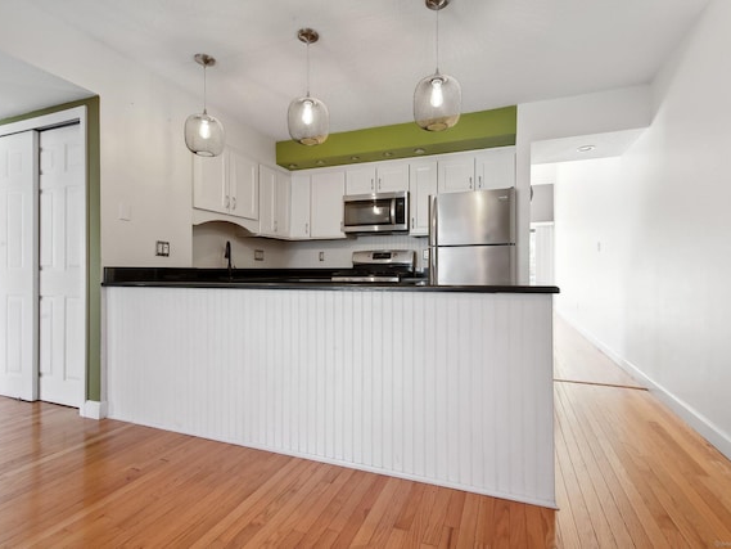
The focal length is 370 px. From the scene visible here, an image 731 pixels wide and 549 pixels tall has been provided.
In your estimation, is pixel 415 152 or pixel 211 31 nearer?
pixel 211 31

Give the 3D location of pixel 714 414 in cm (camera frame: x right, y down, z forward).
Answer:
(192, 77, 201)

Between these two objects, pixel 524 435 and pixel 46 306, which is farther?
pixel 46 306

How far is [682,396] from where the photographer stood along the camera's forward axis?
2385 mm

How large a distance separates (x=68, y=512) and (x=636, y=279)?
4078mm

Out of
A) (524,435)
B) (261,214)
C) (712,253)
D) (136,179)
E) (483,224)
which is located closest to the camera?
(524,435)

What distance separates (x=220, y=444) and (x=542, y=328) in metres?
1.77

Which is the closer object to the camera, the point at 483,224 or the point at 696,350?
the point at 696,350

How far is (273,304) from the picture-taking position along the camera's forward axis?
6.46ft

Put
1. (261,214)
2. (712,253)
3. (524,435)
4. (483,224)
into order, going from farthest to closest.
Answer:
(261,214) → (483,224) → (712,253) → (524,435)

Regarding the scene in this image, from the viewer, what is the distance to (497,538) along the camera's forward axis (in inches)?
51.5

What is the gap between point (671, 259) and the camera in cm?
255

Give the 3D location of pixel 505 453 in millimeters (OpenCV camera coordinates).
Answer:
(584, 742, 1539)

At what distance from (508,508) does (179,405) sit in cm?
184

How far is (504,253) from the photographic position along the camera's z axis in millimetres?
3161

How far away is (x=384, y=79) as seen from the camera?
282 cm

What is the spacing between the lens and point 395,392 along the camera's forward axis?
171cm

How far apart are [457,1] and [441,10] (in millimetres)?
99

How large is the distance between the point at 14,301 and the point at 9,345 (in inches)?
13.4

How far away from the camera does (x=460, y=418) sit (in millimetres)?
1605

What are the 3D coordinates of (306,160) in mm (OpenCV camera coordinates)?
(-635, -1237, 4034)

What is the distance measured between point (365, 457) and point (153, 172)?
7.87ft

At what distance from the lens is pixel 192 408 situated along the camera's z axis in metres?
2.18
